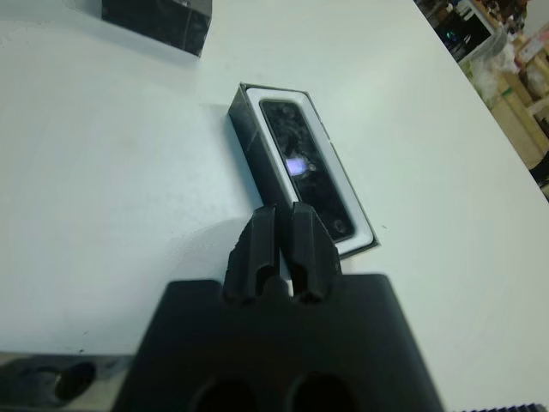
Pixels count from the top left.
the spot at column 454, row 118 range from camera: 0.37 m.
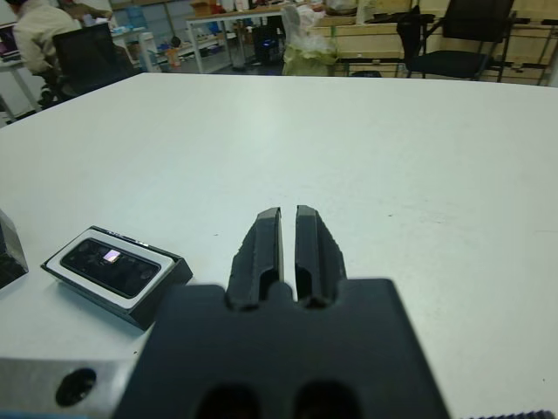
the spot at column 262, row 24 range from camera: 3.20 m.
